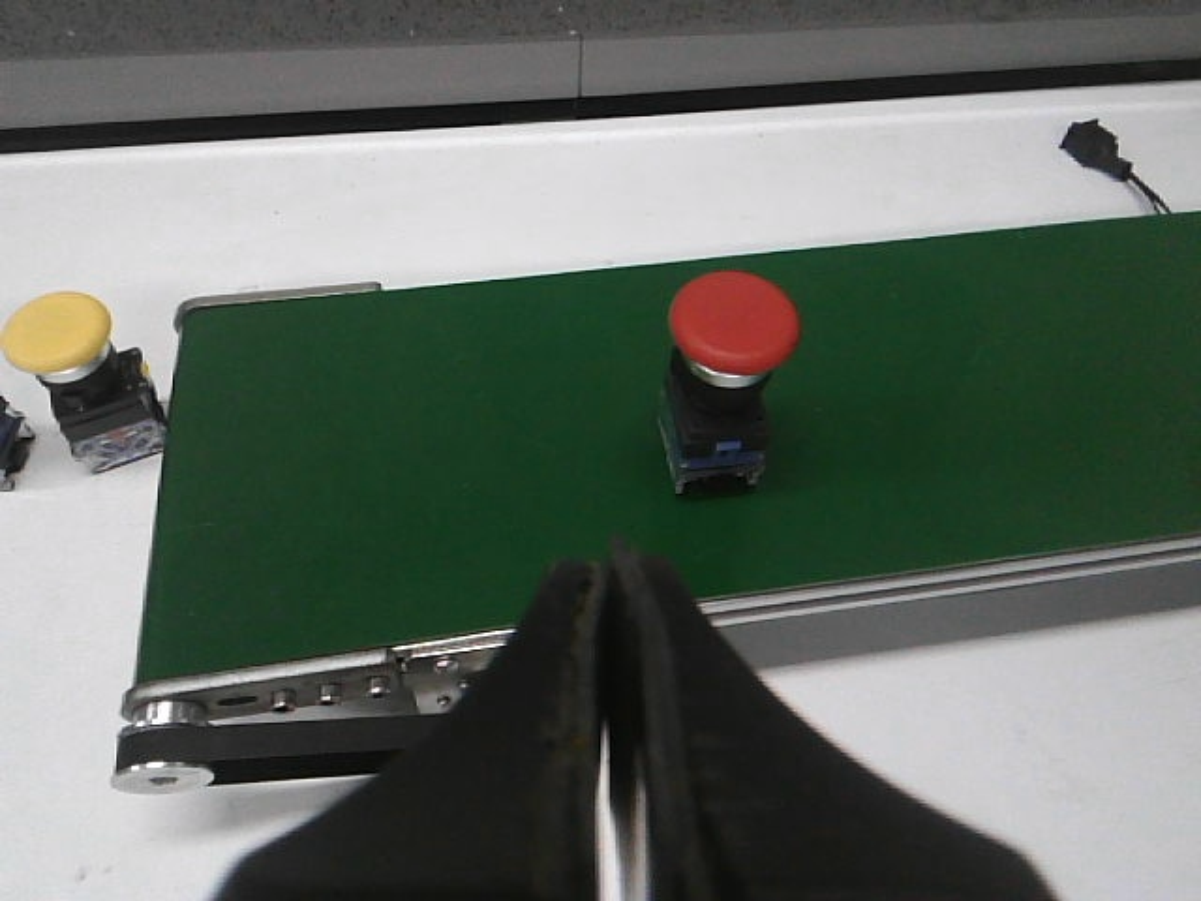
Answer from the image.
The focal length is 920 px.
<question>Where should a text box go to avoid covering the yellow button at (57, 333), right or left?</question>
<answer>right</answer>
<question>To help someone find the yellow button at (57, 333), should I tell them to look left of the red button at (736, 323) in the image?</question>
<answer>yes</answer>
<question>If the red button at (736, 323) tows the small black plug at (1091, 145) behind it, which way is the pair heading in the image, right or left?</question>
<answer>left</answer>
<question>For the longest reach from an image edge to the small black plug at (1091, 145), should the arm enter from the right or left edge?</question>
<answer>left</answer>
